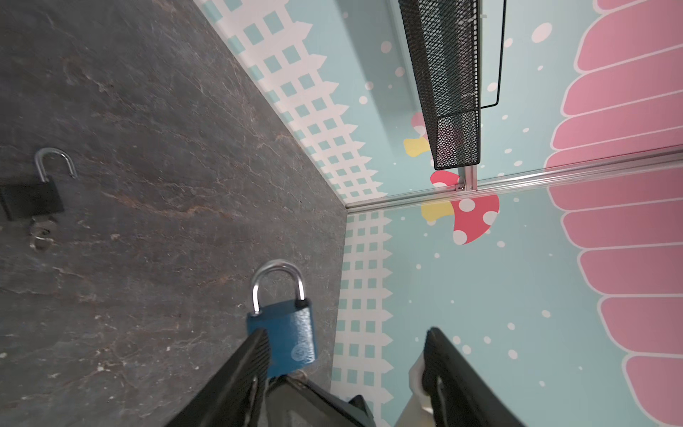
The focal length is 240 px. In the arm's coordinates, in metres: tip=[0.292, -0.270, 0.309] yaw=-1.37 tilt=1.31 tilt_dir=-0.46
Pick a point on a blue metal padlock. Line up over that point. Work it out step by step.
Blue metal padlock: at (285, 317)
Spot straight below the gripper: (16, 332)
Gap right in the picture: about 0.023 m
Gap up in the picture: about 0.009 m
Picture right, in the arm's axes = (cos(yaw), sin(yaw)) = (cos(-1.37), sin(-1.37)) = (0.199, -0.980)
Picture up, in the arm's axes = (-sin(yaw), cos(yaw)) = (0.980, 0.199)
Move = gap right * picture right + gap up * picture up = 0.023 * (0.199, -0.980) + 0.009 * (0.980, 0.199) = (0.013, -0.021) m
Goal = tip + move = (0.292, -0.270) + (0.013, -0.021) = (0.305, -0.291) m
Distance to move = sqrt(0.013^2 + (-0.021)^2) = 0.025 m
Lined up before the move (within 0.02 m)? 0.025 >= 0.02, so no
